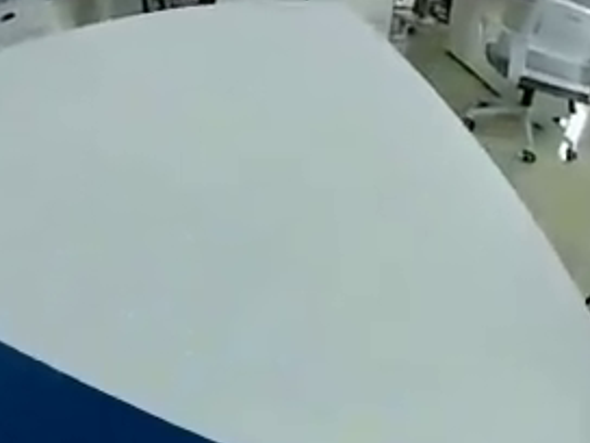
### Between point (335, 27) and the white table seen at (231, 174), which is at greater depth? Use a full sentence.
For point (335, 27) versus the white table seen at (231, 174), the deeper object is point (335, 27).

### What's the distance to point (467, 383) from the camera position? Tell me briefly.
In camera coordinates, point (467, 383) has a depth of 7.2 inches.

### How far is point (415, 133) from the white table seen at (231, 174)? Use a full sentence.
Point (415, 133) and the white table seen at (231, 174) sit about 6.3 inches from each other.

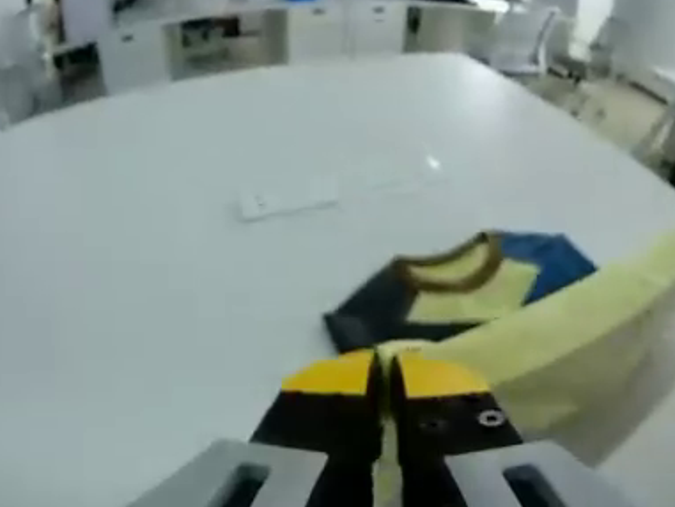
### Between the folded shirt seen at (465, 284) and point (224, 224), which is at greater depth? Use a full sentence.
For the folded shirt seen at (465, 284) versus point (224, 224), the deeper object is point (224, 224).

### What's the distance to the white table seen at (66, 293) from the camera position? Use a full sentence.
In camera coordinates, the white table seen at (66, 293) has a depth of 14.4 inches.

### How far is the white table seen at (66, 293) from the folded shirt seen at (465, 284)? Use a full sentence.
The white table seen at (66, 293) and the folded shirt seen at (465, 284) sit about 18.1 inches from each other.

